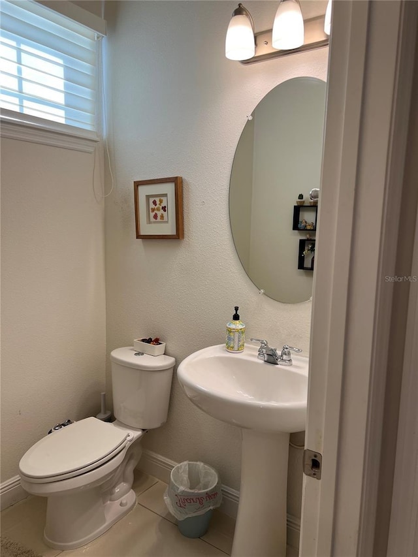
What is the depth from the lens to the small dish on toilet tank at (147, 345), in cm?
199.7
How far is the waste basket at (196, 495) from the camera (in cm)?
169.1
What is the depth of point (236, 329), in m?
1.644
